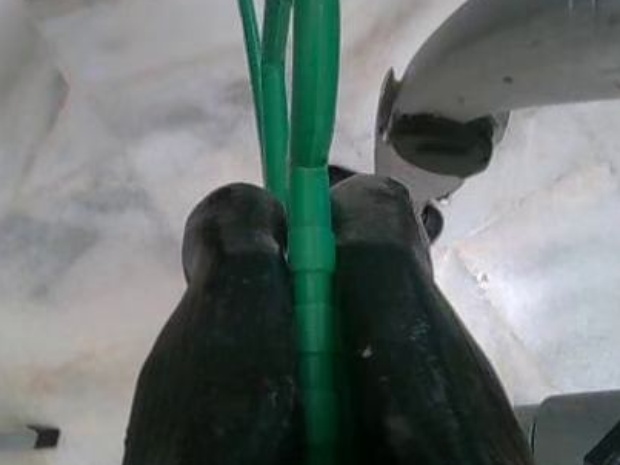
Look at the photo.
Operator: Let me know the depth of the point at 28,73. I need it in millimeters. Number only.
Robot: 767
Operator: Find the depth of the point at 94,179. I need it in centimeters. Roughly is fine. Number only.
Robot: 76
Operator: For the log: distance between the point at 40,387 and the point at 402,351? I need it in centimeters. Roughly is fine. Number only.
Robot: 74
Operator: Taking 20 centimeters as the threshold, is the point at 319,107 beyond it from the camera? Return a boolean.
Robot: False
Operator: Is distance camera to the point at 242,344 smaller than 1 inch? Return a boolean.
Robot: False
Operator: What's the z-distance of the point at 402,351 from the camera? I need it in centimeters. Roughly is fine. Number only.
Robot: 6
